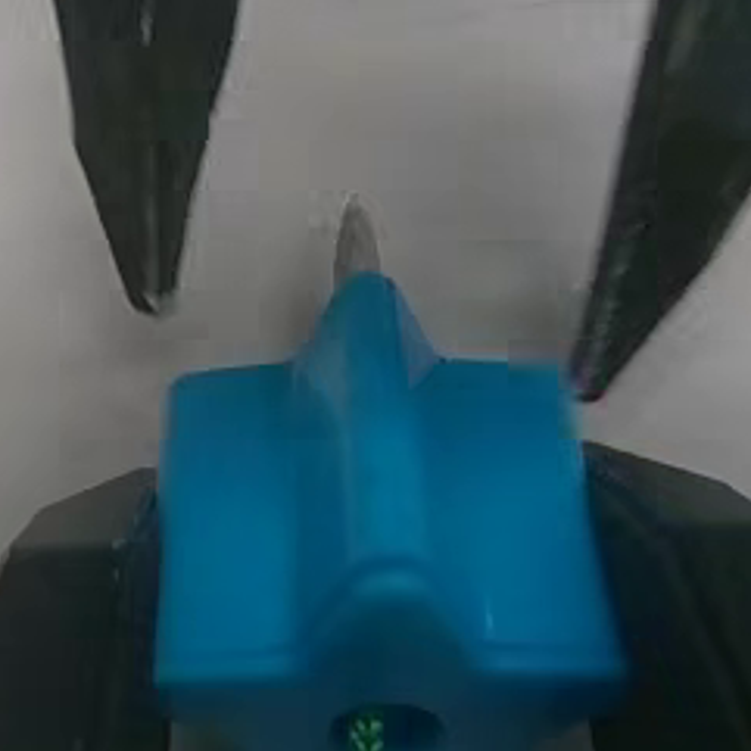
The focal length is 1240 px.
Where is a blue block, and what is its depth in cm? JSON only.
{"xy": [378, 546], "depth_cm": 7.3}
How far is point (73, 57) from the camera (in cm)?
11.1
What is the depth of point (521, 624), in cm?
7.7
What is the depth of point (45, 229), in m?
0.144
